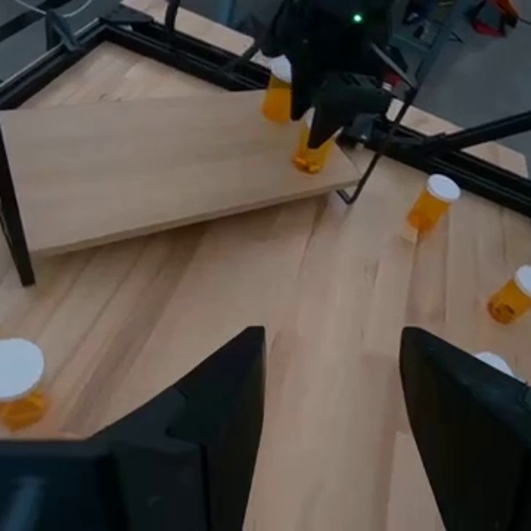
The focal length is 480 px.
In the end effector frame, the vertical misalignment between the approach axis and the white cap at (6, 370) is 12.0 cm down.
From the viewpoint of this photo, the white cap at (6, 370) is 32.3 cm away.
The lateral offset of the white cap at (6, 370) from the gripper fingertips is 20.9 cm left.
